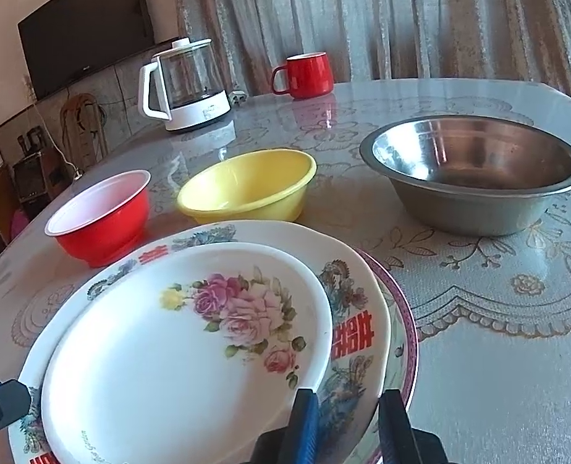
How far off is the point at (553, 181) from whoever took this picture?
1: 51 centimetres
2: 23 centimetres
3: 239 centimetres
4: 110 centimetres
=> 2
Work out how far the point at (312, 124) is from the camera's viewpoint.
1: 111 centimetres
2: 55 centimetres
=> 2
how far apart the point at (297, 18) and the point at (312, 124)
1: 80 centimetres
2: 139 centimetres
3: 46 centimetres
4: 242 centimetres
=> 2
Seen from the camera, which is farther off, the point at (416, 289) or the point at (297, 18)?
1: the point at (297, 18)
2: the point at (416, 289)
=> 1
Could you estimate how far the point at (371, 20) is from the camera?
1: 339 centimetres
2: 160 centimetres
=> 2
Find the real distance, not the image one, between the point at (36, 160) and the point at (371, 20).
1: 220 centimetres
2: 395 centimetres
=> 1
Based on this photo, what's the distance between the point at (416, 289) and the point at (553, 181)?
1: 9 centimetres
2: 15 centimetres
3: 6 centimetres
4: 23 centimetres
=> 2
